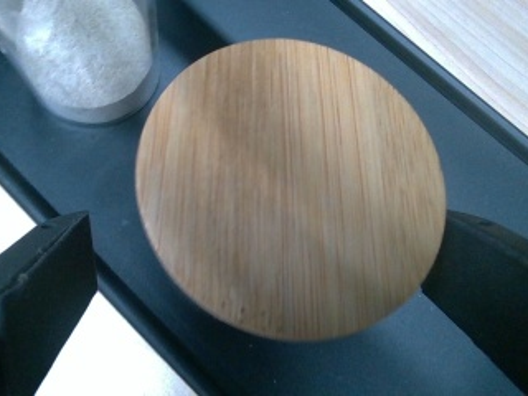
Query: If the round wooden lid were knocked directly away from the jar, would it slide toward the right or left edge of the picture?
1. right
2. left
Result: 1
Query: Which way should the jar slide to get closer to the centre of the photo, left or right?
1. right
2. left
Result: 1
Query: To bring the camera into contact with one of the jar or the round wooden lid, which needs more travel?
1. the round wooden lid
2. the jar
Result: 2
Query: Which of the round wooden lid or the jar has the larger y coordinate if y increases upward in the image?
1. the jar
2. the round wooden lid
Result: 1
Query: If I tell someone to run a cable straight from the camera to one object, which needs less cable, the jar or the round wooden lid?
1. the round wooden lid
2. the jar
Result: 1
